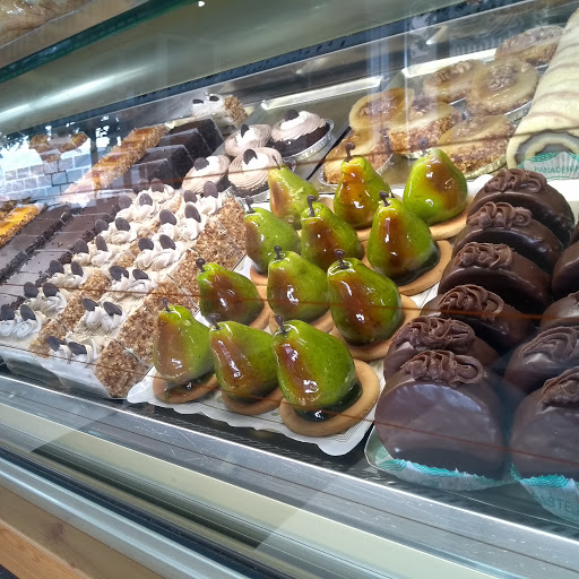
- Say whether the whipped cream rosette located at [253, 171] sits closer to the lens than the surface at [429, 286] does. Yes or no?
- no
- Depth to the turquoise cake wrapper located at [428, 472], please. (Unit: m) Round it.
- 0.55 m
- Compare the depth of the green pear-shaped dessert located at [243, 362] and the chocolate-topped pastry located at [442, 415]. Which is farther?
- the green pear-shaped dessert
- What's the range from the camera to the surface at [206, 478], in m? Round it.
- 0.61 m
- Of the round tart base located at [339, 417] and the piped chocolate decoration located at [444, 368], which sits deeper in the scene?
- the round tart base
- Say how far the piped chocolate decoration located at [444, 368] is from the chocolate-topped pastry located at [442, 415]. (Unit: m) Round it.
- 0.03 m
